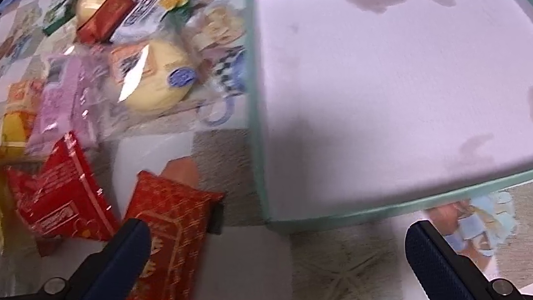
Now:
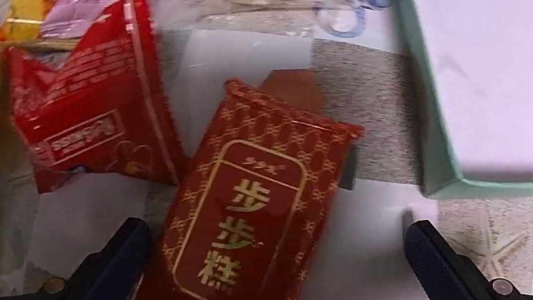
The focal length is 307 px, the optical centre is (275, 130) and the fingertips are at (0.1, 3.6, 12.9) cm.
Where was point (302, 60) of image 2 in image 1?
[187, 149]
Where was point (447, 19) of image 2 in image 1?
[303, 84]
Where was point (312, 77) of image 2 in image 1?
[193, 160]
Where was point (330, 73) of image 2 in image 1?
[204, 156]
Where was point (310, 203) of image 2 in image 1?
[183, 247]
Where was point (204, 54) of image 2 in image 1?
[127, 155]
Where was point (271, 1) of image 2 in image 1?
[163, 110]
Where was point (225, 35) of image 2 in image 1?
[139, 139]
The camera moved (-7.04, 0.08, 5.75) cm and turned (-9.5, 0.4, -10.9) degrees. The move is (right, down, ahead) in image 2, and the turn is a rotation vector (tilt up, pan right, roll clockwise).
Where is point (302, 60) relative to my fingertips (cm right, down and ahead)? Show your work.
In image 1: (187, 149)
Lens distortion: small
With the camera's turn undone = (187, 149) rotated by (9.5, -0.4, 10.9) degrees = (187, 81)
Disparity in x = 187 - 302 = -115 px
Pixels from centre = 187 - 275 = -88 px
Depth = (focal length * move right - pixels from centre * move ahead) / disparity = (307 * (-7.04) - (-88) * 5.75) / (-115) = (-2161.28 - (-506)) / (-115) = -1655.28 / (-115) = 14.4 cm
Right of the camera = (x - centre x) * depth / focal length = (302 - 275) * 14.4 / 307 = 1.3 cm
Down from the camera = (y - centre y) * depth / focal length = (60 - 130) * 14.4 / 307 = -3.3 cm
Offset = (right, down, depth) - fingertips = (1.3, -3.3, 14.4) - (0.1, 3.6, 12.9) = (1.2, -6.9, 1.5) cm
Between the fingers? no
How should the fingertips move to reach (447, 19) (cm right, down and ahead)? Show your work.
In image 1: (303, 84)
Lens distortion: too large to triangulate
Depth ≈ 14.8 cm
Right of the camera ≈ 9.9 cm
Down from the camera ≈ -6.4 cm
Offset = (right, down, depth) - fingertips = (9.9, -6.4, 14.8) - (0.1, 3.6, 12.9) = (9.8, -10.0, 1.9) cm
Between the fingers? no
